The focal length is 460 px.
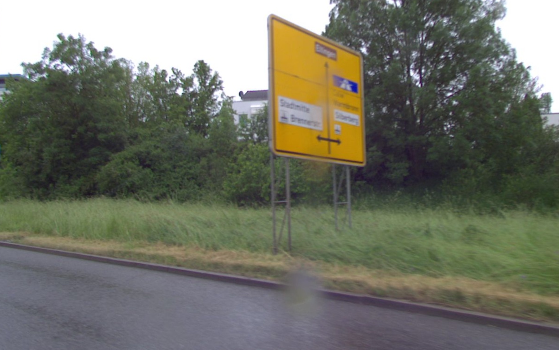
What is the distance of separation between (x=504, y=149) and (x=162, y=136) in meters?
22.4

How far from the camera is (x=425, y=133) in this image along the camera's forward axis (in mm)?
24391

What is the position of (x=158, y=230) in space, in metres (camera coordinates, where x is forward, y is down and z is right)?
(10.91, 1.27, -2.83)

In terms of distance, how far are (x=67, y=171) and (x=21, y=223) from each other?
1293cm

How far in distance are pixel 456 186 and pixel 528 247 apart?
15646mm

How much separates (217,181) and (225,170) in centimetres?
80

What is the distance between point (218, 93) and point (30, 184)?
16.0m

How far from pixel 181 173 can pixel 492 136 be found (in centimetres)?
1675

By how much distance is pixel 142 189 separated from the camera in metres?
26.1

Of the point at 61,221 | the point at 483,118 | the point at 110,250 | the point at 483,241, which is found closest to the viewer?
the point at 483,241

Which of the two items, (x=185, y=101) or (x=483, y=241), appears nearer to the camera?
(x=483, y=241)

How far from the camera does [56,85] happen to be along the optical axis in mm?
26648

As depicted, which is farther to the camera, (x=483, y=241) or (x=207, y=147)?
(x=207, y=147)

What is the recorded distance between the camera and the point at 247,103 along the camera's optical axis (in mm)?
57511

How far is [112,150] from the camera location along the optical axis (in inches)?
1143

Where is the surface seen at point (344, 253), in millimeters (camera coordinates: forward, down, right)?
(7702, 1270, 1078)

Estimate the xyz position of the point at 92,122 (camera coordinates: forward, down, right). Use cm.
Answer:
(2850, -307, -1136)

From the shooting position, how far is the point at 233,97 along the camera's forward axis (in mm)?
39081

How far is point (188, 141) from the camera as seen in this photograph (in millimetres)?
33160

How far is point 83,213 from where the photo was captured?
1569cm

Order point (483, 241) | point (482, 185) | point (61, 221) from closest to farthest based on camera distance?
point (483, 241) < point (61, 221) < point (482, 185)

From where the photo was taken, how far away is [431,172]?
23.8m
